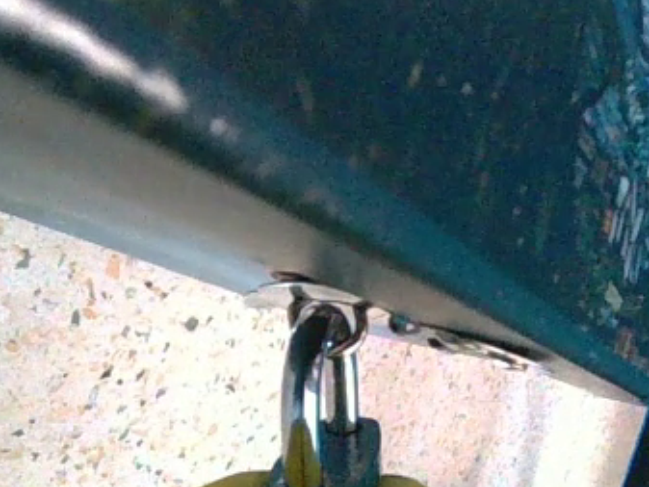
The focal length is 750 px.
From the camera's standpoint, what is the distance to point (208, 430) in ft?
0.587

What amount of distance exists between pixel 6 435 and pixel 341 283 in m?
0.096

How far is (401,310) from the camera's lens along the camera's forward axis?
0.071m

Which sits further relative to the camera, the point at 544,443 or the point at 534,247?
the point at 544,443

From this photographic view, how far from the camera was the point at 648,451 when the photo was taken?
0.662 metres

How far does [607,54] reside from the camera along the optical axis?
7.4cm

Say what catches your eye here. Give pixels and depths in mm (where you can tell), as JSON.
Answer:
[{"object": "hasp", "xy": [353, 308]}, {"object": "padlock", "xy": [330, 435], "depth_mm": 85}, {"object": "Starry Night tin box", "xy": [459, 16], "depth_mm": 52}]

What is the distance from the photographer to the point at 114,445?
15.6 centimetres

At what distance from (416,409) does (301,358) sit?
0.196 m

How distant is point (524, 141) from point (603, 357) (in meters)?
0.037

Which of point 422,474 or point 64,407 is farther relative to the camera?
point 422,474

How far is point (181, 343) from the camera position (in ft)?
0.538

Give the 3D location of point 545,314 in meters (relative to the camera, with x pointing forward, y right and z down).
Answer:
(0.070, 0.021, 0.007)

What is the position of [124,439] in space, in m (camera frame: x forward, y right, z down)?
(0.157, -0.042, 0.042)

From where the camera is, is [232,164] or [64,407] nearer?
[232,164]

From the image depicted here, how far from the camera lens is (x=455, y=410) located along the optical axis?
296 mm

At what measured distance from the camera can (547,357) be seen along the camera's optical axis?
81mm
